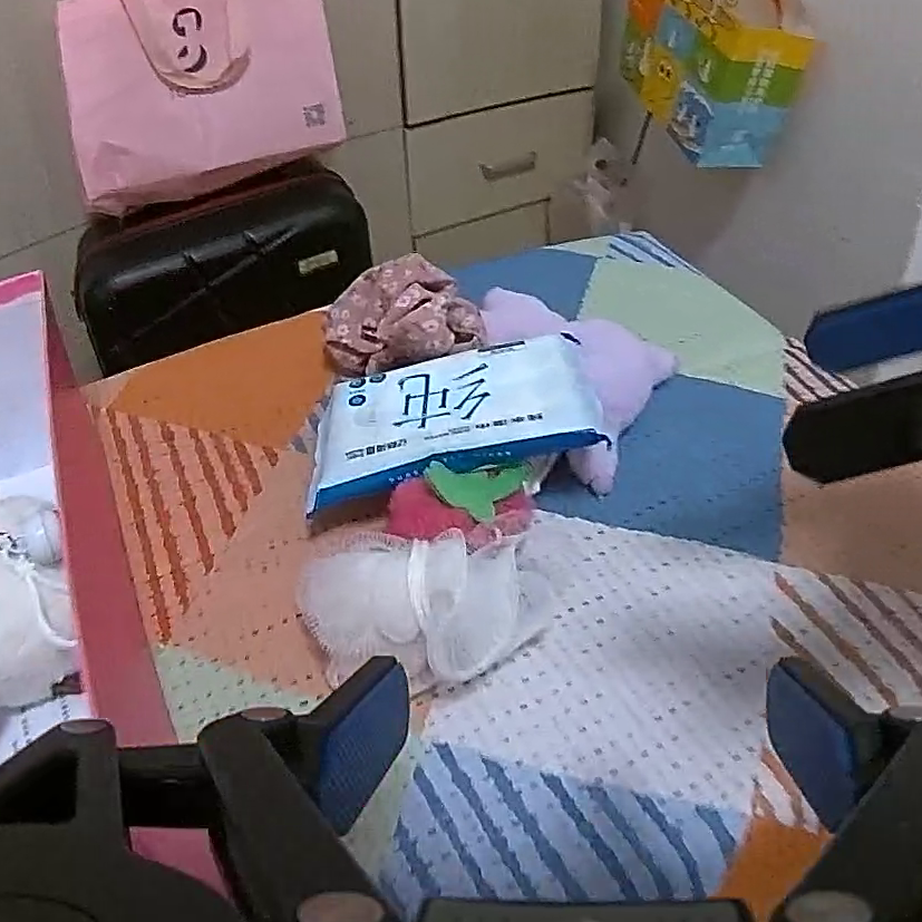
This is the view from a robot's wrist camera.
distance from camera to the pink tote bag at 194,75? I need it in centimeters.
78.1
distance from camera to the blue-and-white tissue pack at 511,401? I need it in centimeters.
34.7
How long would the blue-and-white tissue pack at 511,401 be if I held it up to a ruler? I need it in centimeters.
12.1
